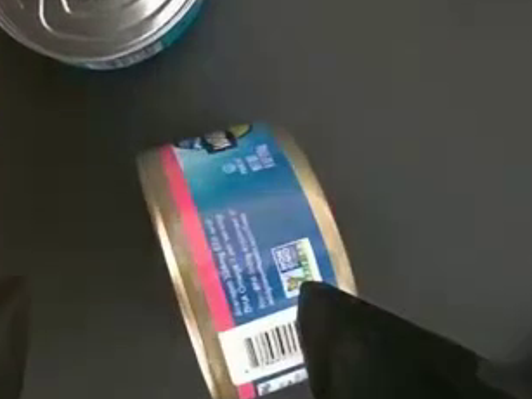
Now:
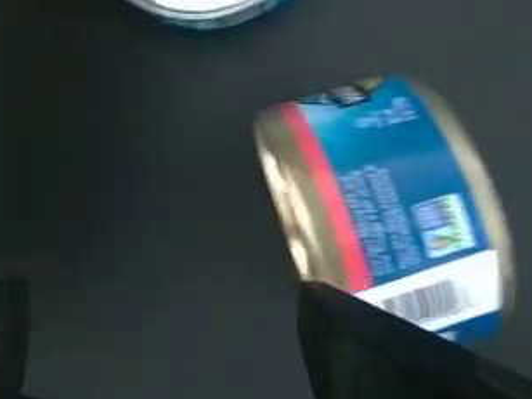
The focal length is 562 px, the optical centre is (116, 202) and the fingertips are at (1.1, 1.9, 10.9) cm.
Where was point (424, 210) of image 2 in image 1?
[281, 253]
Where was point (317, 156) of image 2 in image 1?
[186, 200]
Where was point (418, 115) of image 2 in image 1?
[277, 163]
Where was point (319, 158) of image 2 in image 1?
[188, 202]
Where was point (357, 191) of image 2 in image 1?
[220, 234]
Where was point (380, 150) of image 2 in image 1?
[242, 195]
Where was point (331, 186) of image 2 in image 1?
[198, 229]
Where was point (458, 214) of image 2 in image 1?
[310, 257]
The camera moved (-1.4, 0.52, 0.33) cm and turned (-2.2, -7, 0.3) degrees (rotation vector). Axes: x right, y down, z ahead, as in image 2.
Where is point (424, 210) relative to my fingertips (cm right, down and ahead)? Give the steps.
Same point in image 1: (281, 253)
Lens distortion: small
Corrected for the turn = (281, 253) rotated by (2.2, 7, -0.3) degrees = (358, 232)
Parallax in x = 358 − 424 = -66 px
Pixels from centre = 358 − 116 = 242 px
Depth = (focal length × move right − pixels from centre × move ahead) / parallax = (562 × (-1.4) − 242 × 0.33) / (-66) = (-786.8 − 79.86) / (-66) = -866.66 / (-66) = 13.1 cm
Right of the camera = (x − centre x) × depth / focal length = (424 − 116) × 13.1 / 562 = 7.2 cm
Down from the camera = (y − centre y) × depth / focal length = (210 − 202) × 13.1 / 562 = 0.2 cm
Offset = (right, down, depth) − fingertips = (7.2, 0.2, 13.1) − (1.1, 1.9, 10.9) = (6.1, -1.7, 2.2) cm
Between the fingers? no
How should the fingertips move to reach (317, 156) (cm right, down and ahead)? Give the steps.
Same point in image 1: (186, 200)
Lens distortion: small
Corrected for the turn = (186, 200) rotated by (2.2, 7, -0.3) degrees = (257, 178)
Parallax in x = 257 − 317 = -60 px
Pixels from centre = 257 − 116 = 141 px
Depth = (focal length × move right − pixels from centre × move ahead) / parallax = (562 × (-1.4) − 141 × 0.33) / (-60) = (-786.8 − 46.53) / (-60) = -833.33 / (-60) = 13.9 cm
Right of the camera = (x − centre x) × depth / focal length = (317 − 116) × 13.9 / 562 = 5.0 cm
Down from the camera = (y − centre y) × depth / focal length = (156 − 202) × 13.9 / 562 = -1.1 cm
Offset = (right, down, depth) − fingertips = (5.0, -1.1, 13.9) − (1.1, 1.9, 10.9) = (3.9, -3.0, 3.0) cm
Between the fingers? no
